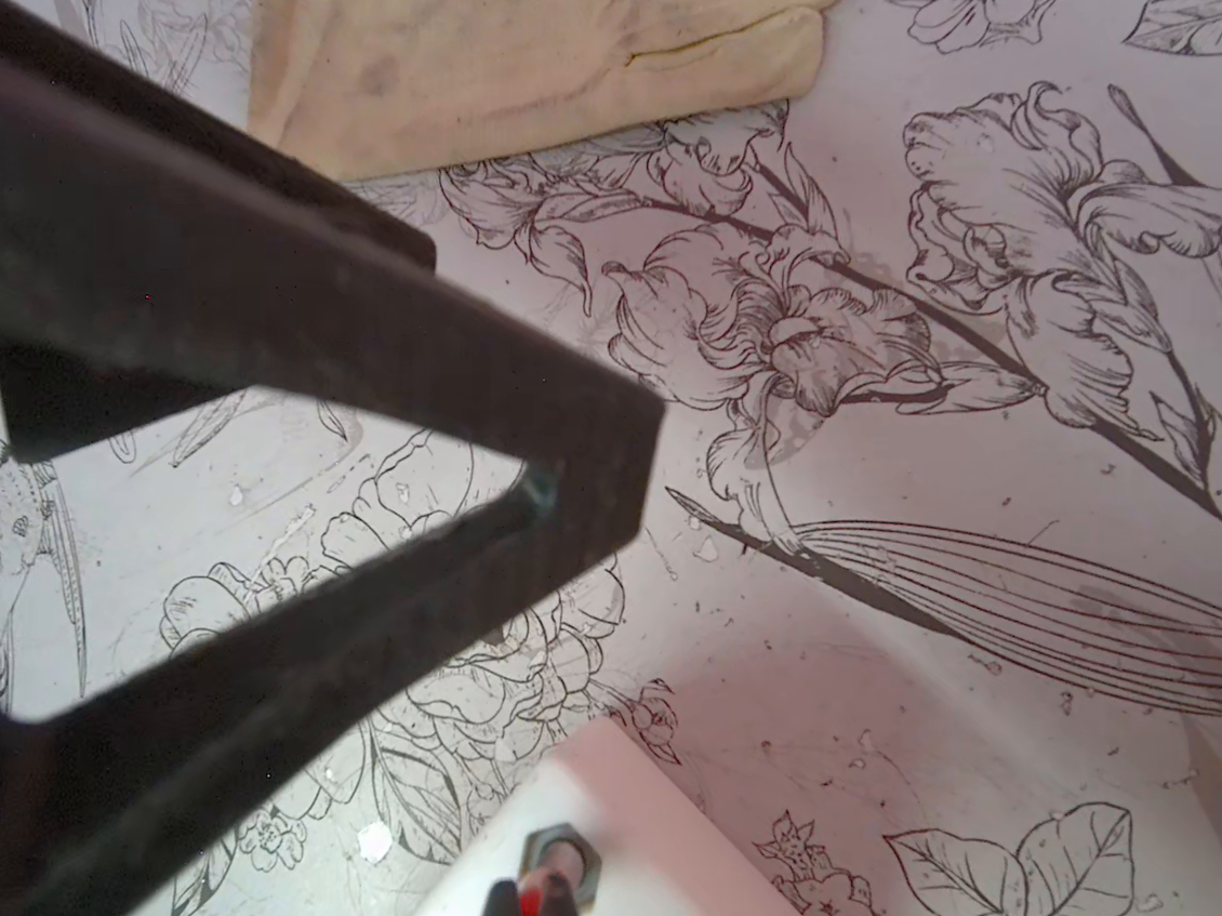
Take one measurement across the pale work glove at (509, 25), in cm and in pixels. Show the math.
Actual span: about 22.2 cm
Edge pixels: (255, 25), (823, 25)
Span in pixels = 823 - 255 = 568 px
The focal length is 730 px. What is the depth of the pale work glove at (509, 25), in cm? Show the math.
Distance = focal length * actual span / span in pixels = 730 * 22.2 / 568 = 28.5 cm
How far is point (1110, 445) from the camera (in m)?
0.226
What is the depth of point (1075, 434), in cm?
22.9
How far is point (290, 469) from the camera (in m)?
0.275
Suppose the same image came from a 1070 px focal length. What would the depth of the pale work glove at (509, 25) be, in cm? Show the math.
Distance = focal length * actual span / span in pixels = 1070 * 22.2 / 568 = 41.8 cm
